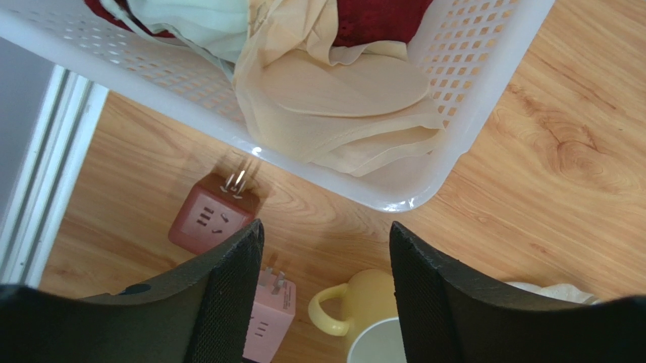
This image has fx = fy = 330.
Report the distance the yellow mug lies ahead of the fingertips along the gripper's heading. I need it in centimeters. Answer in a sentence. Along the gripper's pointing direction, the yellow mug lies ahead of the fingertips by 1.3 cm.
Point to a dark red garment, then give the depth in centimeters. (379, 18), 26.4 cm
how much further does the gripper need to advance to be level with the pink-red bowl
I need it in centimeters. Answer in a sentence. I can't tell, because I don't see any pink-red bowl.
